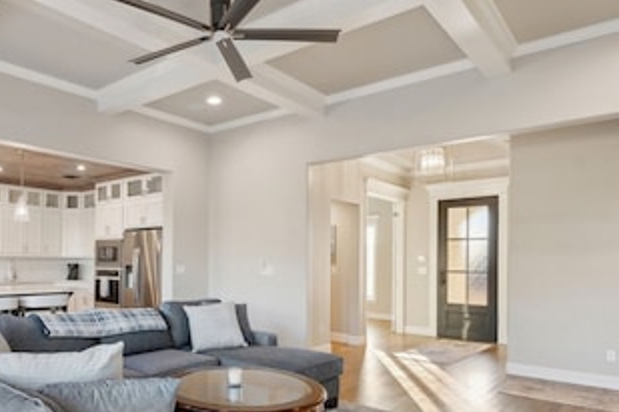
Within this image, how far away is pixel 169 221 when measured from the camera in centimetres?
599

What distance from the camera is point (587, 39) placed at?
4634 millimetres

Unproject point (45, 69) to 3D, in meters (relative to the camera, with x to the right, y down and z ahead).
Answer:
(-2.47, -1.27, 4.36)

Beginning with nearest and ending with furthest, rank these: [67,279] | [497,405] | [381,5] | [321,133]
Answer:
[381,5], [497,405], [321,133], [67,279]

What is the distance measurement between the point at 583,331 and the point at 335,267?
3277 mm

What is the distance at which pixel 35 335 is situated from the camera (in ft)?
10.7

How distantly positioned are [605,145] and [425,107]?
6.28 ft

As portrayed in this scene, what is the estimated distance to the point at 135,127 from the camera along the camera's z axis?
5.54 m

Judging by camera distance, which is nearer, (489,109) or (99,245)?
(489,109)

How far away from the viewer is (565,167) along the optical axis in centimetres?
597

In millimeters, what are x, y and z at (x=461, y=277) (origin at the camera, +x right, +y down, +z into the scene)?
(2261, 1195, 8429)

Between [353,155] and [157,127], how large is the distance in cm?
231

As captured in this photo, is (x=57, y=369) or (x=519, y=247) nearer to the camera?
(x=57, y=369)

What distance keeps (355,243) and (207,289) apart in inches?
102

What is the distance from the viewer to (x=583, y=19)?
4428 mm

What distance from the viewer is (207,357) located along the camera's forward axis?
3.88m

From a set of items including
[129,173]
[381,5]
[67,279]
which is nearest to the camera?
[381,5]

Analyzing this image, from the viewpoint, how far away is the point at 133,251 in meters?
6.94

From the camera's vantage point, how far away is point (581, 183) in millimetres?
5873

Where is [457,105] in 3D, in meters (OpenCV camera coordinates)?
(1.26, -0.87, 5.09)

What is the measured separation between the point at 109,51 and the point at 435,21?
2.56 metres

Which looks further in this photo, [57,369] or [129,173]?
[129,173]

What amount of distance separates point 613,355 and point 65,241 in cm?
808
